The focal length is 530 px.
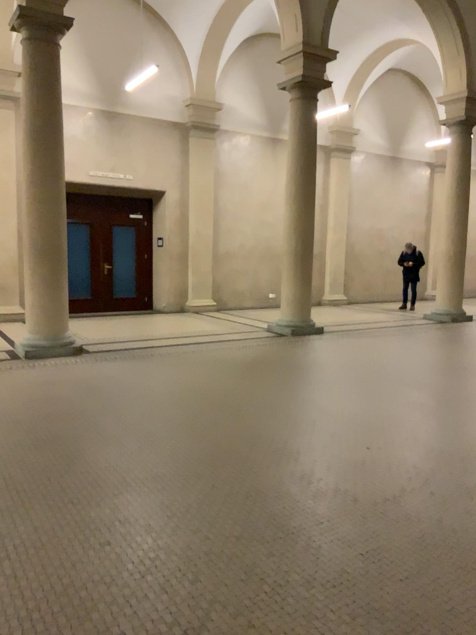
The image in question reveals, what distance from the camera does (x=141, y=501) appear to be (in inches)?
115

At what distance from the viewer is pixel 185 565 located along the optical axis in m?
2.33

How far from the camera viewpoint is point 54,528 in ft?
8.56

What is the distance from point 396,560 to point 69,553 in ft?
4.89

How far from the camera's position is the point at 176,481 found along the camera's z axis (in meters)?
3.17

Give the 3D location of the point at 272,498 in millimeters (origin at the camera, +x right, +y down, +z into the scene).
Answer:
(201, 1056, 2967)

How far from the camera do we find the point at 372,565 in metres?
2.37

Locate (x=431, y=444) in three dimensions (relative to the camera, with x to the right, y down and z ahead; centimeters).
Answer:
(141, 97, 384)

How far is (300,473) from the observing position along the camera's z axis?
10.8ft

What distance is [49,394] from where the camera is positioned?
4922 millimetres

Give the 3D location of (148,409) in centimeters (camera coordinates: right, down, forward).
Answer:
(-75, 84, 452)

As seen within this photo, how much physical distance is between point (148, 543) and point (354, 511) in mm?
1111

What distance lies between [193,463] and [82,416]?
4.34 feet

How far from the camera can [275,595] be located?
2154 millimetres

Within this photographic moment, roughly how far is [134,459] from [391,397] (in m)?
2.55

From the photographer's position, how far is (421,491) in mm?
3115
